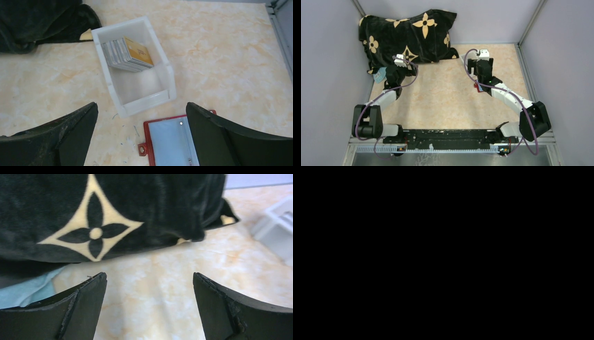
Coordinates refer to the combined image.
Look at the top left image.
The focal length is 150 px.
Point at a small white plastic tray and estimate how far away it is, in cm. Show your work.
Pixel: (147, 101)
Endpoints: (122, 22), (149, 108)
Size in pixels = √((149 − 122)² + (108 − 22)²) = 90 px
Actual size ≈ 18.3 cm
Distance from the camera = focal length × actual size ÷ size in pixels = 150 × 18.3 ÷ 90 = 30.5 cm
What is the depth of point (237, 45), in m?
0.393
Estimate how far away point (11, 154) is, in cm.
5.3
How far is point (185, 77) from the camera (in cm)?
35.7
